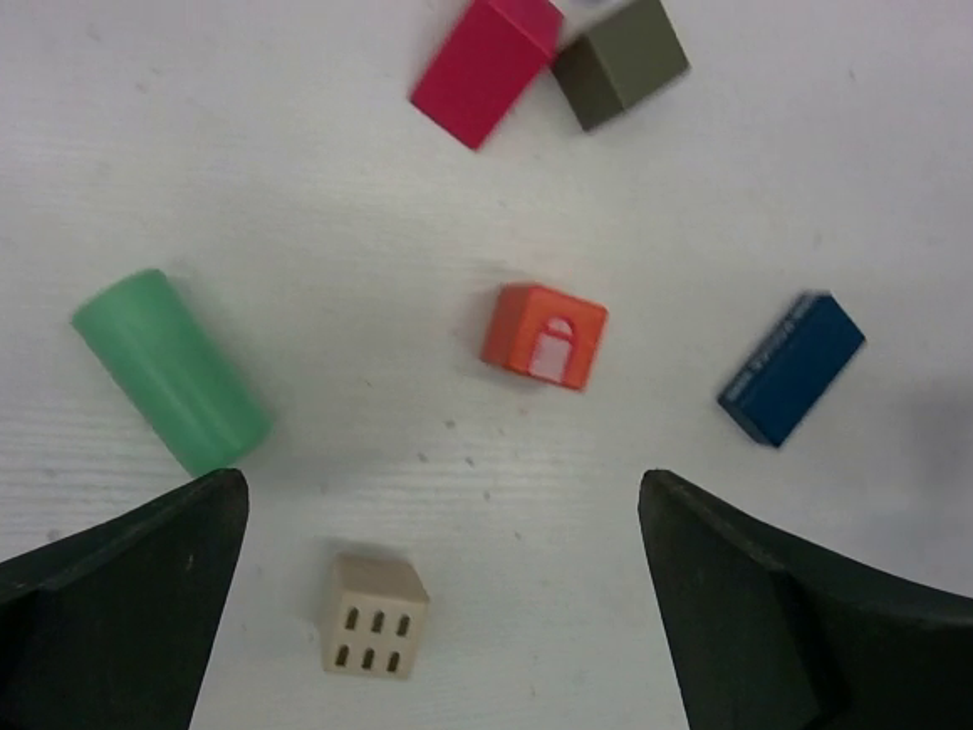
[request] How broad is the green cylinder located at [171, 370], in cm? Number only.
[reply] 2.8
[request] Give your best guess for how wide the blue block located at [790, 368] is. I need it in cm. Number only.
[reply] 3.2
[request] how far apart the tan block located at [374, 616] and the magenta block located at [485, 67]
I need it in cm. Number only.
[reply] 17.7
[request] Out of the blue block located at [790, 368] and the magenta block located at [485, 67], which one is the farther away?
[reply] blue block
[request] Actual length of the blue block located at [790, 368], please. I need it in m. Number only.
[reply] 0.062
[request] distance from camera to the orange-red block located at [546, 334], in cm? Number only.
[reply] 21.1
